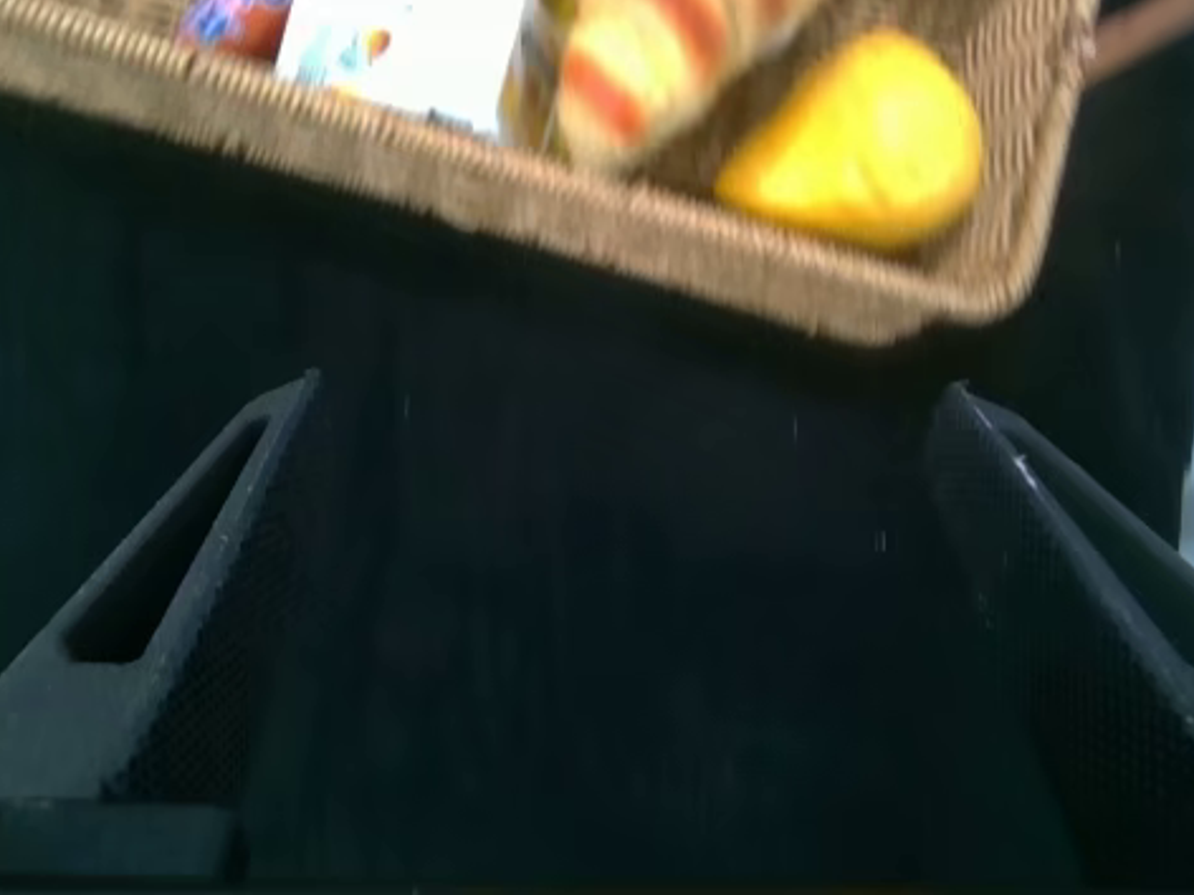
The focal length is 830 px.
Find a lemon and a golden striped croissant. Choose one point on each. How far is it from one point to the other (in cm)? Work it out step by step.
Lemon: at (858, 170), depth ≈ 26.9 cm
Golden striped croissant: at (666, 39), depth ≈ 25.5 cm
Offset in the image plane ≈ 7.4 cm
Depth offset = 26.9 − 25.5 = 1.4 cm
Distance = √(offset in the image plane² + depth offset²) = √(7.4² + 1.4²) = 7.5 cm
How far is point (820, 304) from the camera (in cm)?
29.8
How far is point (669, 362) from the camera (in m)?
0.319
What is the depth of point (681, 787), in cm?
31.2
